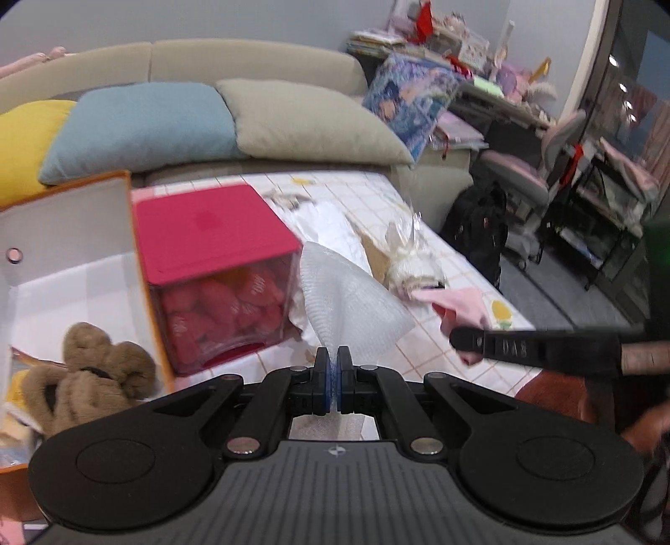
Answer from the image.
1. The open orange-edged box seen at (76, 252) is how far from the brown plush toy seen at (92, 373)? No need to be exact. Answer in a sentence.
They're about 8 inches apart.
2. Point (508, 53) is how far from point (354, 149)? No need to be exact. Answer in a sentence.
They're about 76 inches apart.
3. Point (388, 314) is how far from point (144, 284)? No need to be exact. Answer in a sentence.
They're about 6 inches apart.
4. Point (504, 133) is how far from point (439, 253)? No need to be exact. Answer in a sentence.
They're about 74 inches apart.
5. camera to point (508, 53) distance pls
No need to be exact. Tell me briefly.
Estimated at 59 inches.
